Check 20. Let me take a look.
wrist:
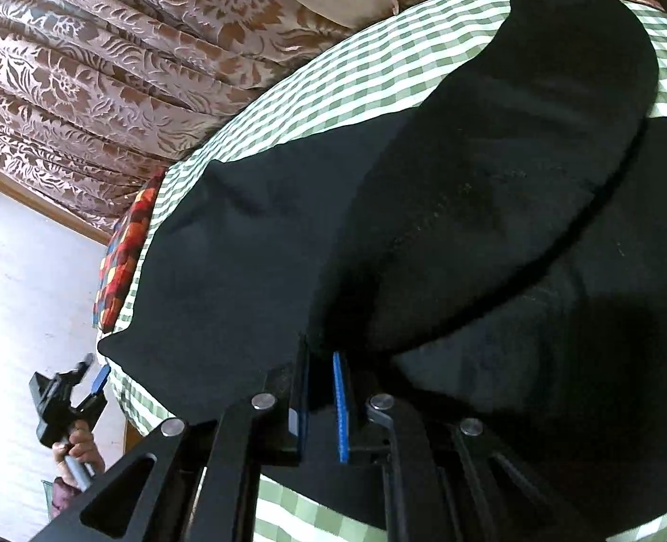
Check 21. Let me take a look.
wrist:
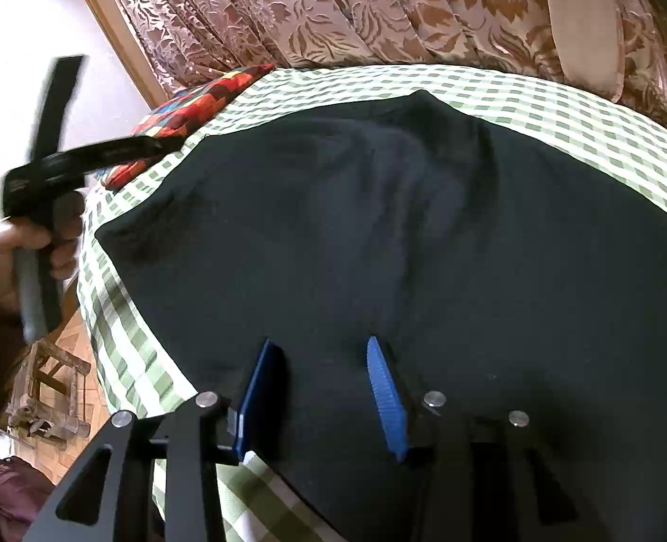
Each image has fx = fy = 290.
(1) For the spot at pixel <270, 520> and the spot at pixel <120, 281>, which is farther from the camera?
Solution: the spot at pixel <120, 281>
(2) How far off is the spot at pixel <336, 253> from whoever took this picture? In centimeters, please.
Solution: approximately 15.0 cm
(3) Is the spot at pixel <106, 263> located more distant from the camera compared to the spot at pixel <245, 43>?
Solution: nope
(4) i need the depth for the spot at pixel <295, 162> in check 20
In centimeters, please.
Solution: approximately 20.2 cm
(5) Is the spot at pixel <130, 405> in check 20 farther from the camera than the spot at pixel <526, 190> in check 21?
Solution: yep
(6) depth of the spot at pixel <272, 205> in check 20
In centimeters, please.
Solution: approximately 20.0 cm
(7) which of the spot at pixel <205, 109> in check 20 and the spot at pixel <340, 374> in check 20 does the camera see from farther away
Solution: the spot at pixel <205, 109> in check 20
